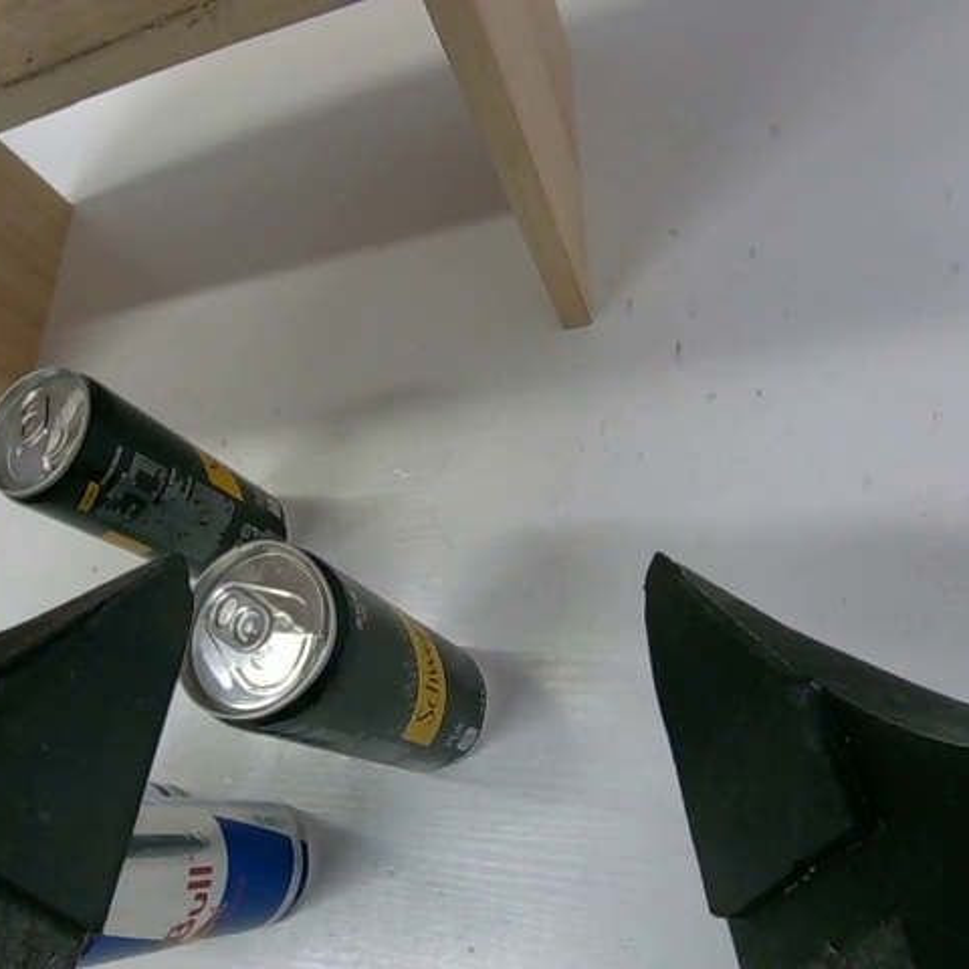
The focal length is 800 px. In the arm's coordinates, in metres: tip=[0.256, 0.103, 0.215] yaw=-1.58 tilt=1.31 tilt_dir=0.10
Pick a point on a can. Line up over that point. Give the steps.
Can: pixel (301, 657)
Spot straight below the gripper: (628, 713)
Gap right in the image ≈ -0.064 m
Gap up in the image ≈ 0.001 m
Image right, in the arm's axes = (cos(yaw), sin(yaw)) = (cos(-1.58), sin(-1.58)) = (-0.009, -1.000)
Image up, in the arm's axes = (-sin(yaw), cos(yaw)) = (1.000, -0.009)
Move = gap right × image right + gap up × image up = -0.064 × (-0.009, -1.000) + 0.001 × (1.000, -0.009) = (0.002, 0.064) m
New position = tip + move = (0.256, 0.103) + (0.002, 0.064) = (0.258, 0.167) m
Length of the move = √(0.002² + 0.064²) = 0.064 m
Lined up before moving (within 0.02 m)? 0.064 ≥ 0.02, so no
